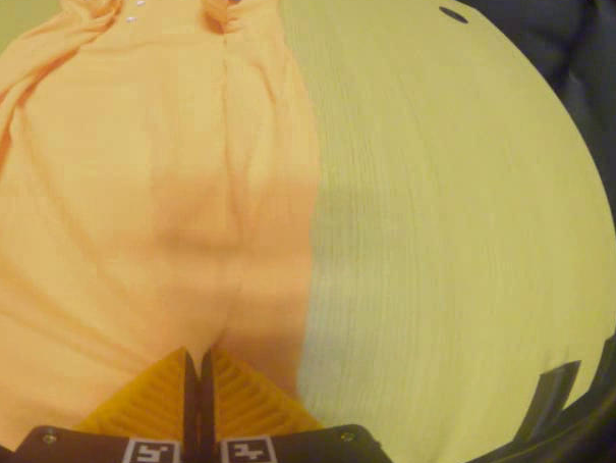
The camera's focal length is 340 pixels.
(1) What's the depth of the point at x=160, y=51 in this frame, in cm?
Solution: 20.3
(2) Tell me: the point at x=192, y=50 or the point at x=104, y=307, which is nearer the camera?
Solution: point at x=104, y=307
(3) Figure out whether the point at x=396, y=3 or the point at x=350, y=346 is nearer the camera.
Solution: point at x=350, y=346
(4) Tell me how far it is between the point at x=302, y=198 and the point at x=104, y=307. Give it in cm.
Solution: 12.2
